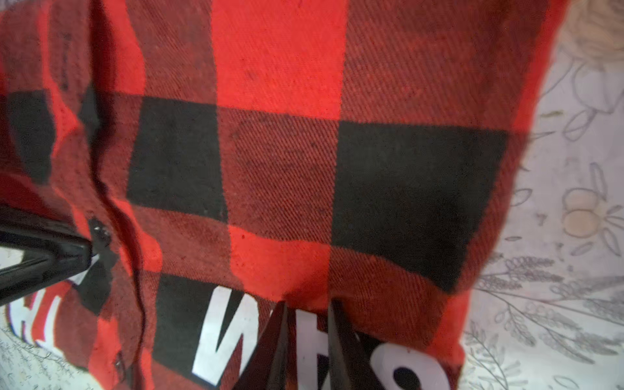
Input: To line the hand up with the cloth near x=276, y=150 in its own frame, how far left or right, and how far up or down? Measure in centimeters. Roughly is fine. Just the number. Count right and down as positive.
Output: (-1, -6)
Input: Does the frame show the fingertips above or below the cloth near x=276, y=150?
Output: below
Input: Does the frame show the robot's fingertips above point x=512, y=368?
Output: yes
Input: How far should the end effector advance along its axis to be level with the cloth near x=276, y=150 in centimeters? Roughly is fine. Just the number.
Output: 2
